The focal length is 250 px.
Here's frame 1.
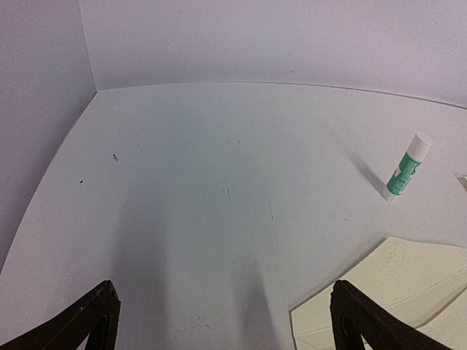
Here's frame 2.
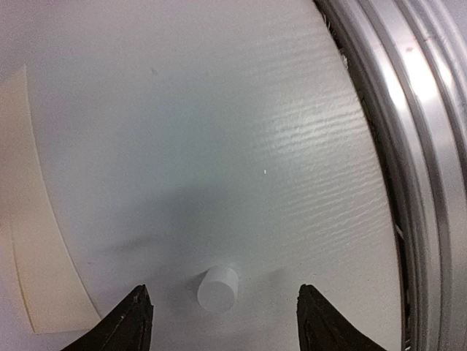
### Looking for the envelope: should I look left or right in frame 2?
Left

